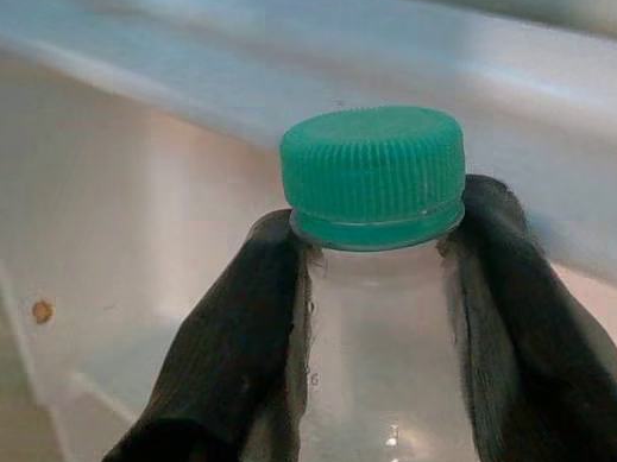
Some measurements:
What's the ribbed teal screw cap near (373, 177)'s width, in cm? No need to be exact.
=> 3 cm
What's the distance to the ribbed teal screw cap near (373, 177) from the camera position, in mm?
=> The depth is 69 mm.
